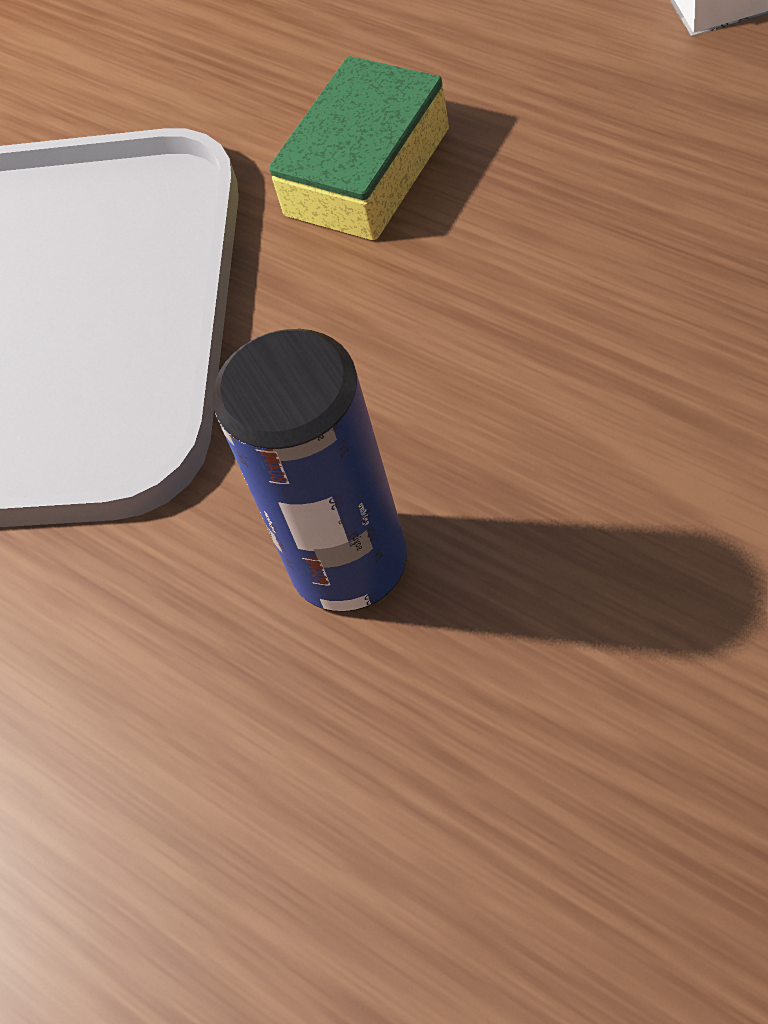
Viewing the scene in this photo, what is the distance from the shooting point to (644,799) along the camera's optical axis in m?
0.510

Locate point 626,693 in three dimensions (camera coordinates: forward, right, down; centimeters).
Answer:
(53.4, 9.8, 7.3)

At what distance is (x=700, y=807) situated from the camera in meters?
0.505

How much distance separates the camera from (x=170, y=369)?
65.7 cm

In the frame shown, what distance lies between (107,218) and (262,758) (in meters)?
0.330

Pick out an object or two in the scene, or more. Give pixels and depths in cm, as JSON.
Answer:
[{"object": "sponge", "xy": [360, 147], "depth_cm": 67.1}]

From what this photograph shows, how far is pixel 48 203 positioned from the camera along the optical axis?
28.90 inches

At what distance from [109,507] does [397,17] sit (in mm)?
357

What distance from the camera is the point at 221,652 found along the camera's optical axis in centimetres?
57.3

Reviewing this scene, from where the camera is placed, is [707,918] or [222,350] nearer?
[707,918]

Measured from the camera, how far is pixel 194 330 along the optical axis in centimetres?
66.8

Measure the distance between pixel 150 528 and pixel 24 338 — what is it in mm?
143

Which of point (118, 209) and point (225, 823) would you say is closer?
point (225, 823)

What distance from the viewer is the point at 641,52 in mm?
726

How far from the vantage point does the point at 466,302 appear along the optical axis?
654 mm

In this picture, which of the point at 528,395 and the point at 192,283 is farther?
the point at 192,283

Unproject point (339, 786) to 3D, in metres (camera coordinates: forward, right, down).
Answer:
(0.533, -0.018, 0.110)

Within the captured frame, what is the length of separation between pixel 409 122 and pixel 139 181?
15.9cm
